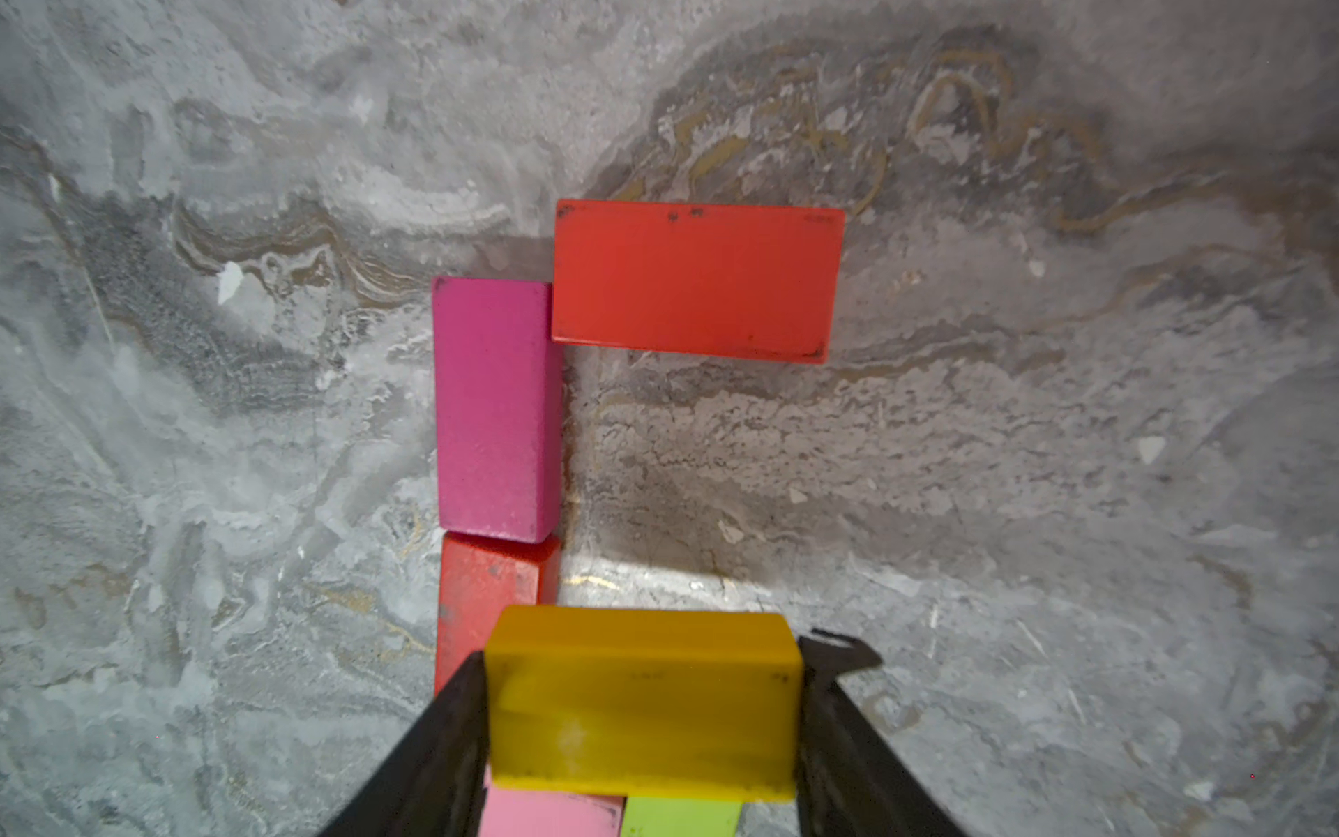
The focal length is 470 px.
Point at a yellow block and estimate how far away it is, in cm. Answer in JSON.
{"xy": [634, 702], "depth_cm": 8.3}
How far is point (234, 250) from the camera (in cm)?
13.2
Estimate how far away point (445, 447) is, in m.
0.117
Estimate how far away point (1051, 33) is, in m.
0.094
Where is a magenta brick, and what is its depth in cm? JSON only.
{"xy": [499, 358], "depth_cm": 11.0}
